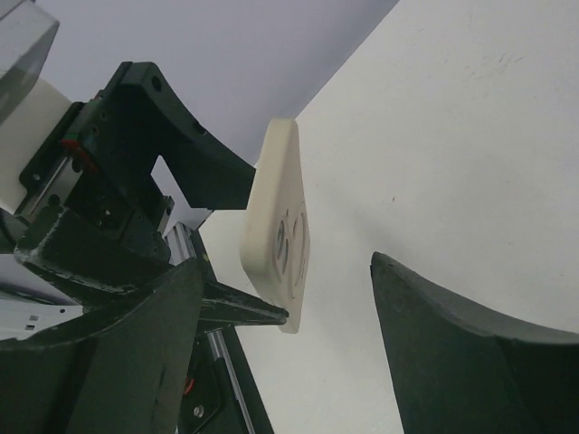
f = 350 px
* **Distance (the surface at (336, 334), the surface at (355, 402)):** 2.8 in
* **Distance (the surface at (75, 99), the surface at (480, 187)):** 23.3 in
* **Distance (the surface at (376, 332), the surface at (429, 368)):** 11.0 in
